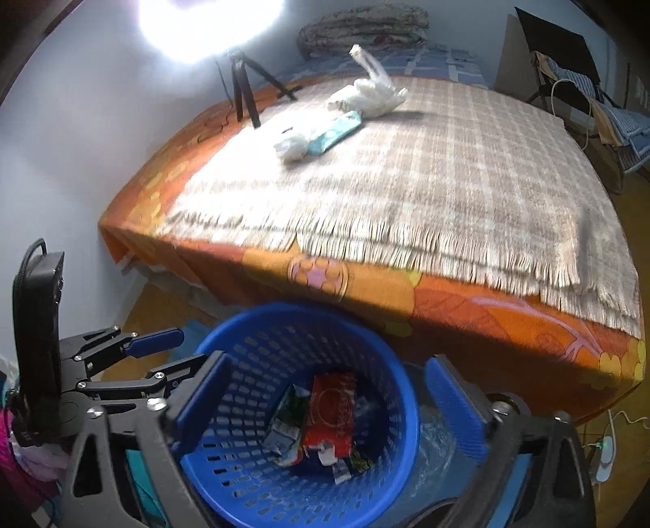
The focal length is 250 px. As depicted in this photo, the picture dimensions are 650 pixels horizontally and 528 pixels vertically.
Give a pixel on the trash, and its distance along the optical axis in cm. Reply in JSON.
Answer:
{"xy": [334, 137], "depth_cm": 29.7}

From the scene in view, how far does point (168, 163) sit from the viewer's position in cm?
49.1

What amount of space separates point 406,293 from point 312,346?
0.192 metres

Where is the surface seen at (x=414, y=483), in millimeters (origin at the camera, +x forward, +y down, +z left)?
(305, 344, -150)

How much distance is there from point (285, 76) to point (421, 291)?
1.128m

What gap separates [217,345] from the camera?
0.864 ft

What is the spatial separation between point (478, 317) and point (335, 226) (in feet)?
0.479

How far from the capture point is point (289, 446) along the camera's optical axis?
1.042ft

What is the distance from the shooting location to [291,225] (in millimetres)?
242

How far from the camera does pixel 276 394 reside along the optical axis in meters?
0.410

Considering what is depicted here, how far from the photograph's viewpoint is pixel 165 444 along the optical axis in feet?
0.162

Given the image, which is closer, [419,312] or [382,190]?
[419,312]

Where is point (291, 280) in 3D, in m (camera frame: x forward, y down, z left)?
(0.213, -0.002, 0.030)

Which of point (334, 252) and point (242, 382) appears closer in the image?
point (334, 252)

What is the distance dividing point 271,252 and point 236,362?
16.2 cm

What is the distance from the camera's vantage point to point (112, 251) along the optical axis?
586 millimetres

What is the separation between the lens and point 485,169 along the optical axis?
22.3cm

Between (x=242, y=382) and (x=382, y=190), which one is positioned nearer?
(x=382, y=190)
